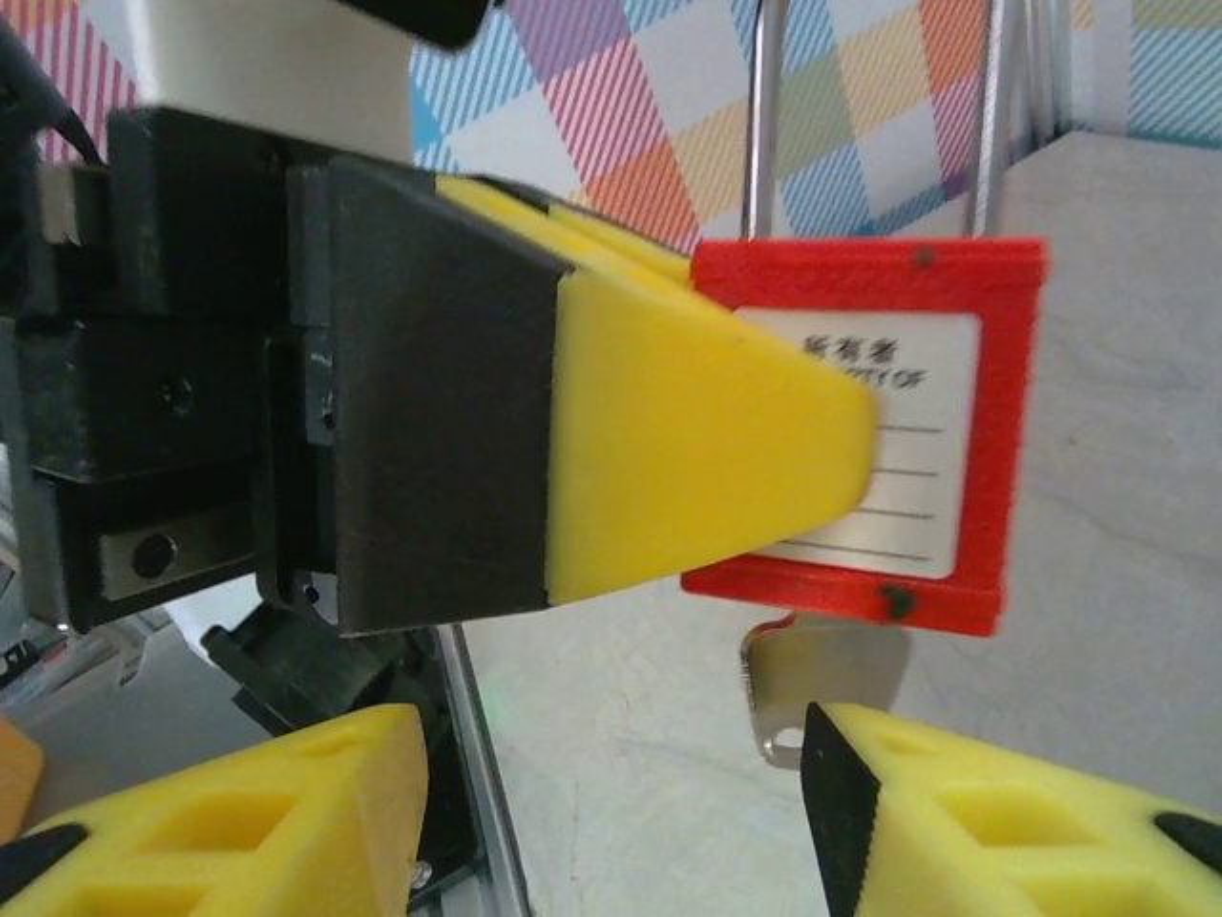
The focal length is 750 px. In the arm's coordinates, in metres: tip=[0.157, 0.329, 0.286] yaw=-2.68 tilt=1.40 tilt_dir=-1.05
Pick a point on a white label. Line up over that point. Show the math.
White label: at (919, 362)
Spot straight below the gripper: (614, 744)
Offset right in the picture ≈ 0.047 m
Offset up in the picture ≈ 0.019 m
Picture right, in the arm's axes = (cos(yaw), sin(yaw)) = (cos(-2.68), sin(-2.68)) = (-0.895, -0.445)
Picture up, in the arm's axes = (-sin(yaw), cos(yaw)) = (0.445, -0.895)
Move = offset right · picture right + offset up · picture up = 0.047 · (-0.895, -0.445) + 0.019 · (0.445, -0.895) = (-0.034, -0.038) m
New position = tip + move = (0.157, 0.329) + (-0.034, -0.038) = (0.123, 0.291) m
Distance to move = √((-0.034)² + (-0.038)²) = 0.051 m
Already lined up (within 0.02 m)? 0.051 ≥ 0.02, so no
